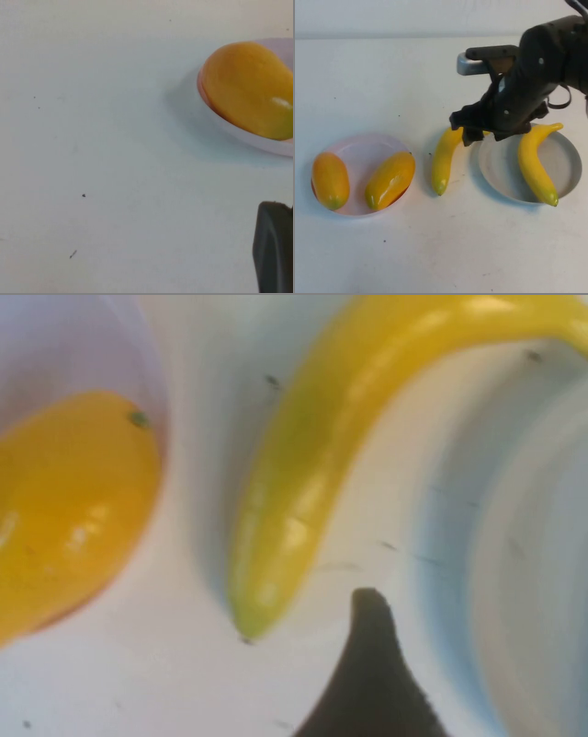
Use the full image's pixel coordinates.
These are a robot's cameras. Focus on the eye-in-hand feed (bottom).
For this image, is the camera closer to the surface at (267,536) or not, when compared with the surface at (70,681)?
Yes.

Camera-wise, the mango @ (64,507) or the surface at (324,680), which is closer?
The mango @ (64,507).

distance from the surface at (316,621) to the mango @ (64,507)?
11.3 centimetres.

Estimate how far from the lens the surface at (378,361) is.
20.7 centimetres.

The surface at (556,550) to the surface at (178,327), how far?
18.8 centimetres.

In three-dimensional space, how far apart are the surface at (267,536) and the surface at (324,680)?
7.4 centimetres.

